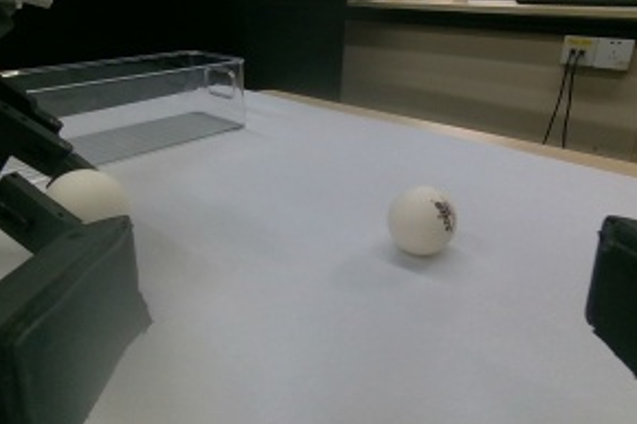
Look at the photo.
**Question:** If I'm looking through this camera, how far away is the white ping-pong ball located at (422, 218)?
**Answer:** About 26.0 cm

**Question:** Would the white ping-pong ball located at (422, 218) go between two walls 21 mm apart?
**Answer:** Nope

